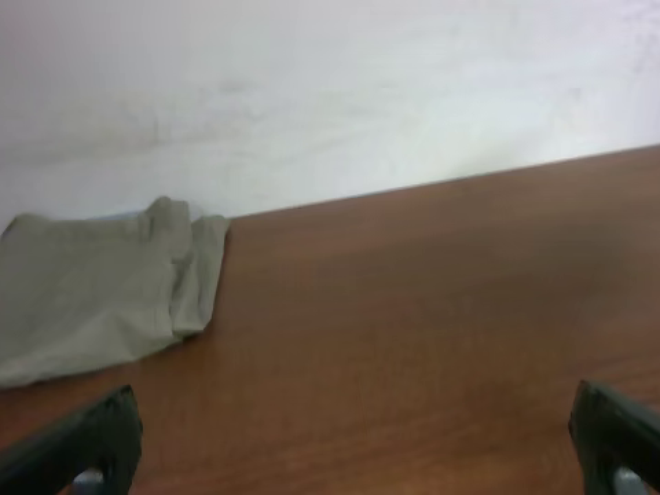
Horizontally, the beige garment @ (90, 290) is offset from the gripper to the left.
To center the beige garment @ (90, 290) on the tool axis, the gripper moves 262 millimetres to the left and 155 millimetres down.
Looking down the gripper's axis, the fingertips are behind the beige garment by 298 millimetres.
